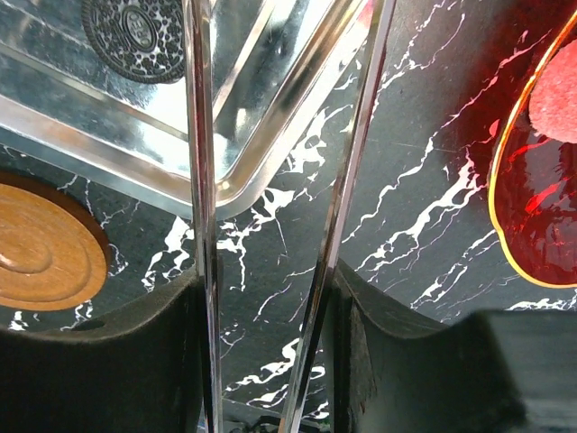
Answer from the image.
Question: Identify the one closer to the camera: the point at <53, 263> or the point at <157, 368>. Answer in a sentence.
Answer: Of the point at <53, 263> and the point at <157, 368>, the lower depth value goes to the point at <157, 368>.

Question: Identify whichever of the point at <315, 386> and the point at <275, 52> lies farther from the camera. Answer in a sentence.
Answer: As for the point at <315, 386> and the point at <275, 52>, the farther away is the point at <315, 386>.

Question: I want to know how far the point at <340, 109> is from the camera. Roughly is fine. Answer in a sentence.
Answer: Looking through the camera, the point at <340, 109> is about 19 cm away.

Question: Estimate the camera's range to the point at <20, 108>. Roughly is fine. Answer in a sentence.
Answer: The distance from the camera to the point at <20, 108> is 17 cm.

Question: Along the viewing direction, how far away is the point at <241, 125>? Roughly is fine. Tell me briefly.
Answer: The point at <241, 125> is at a depth of 19 cm.

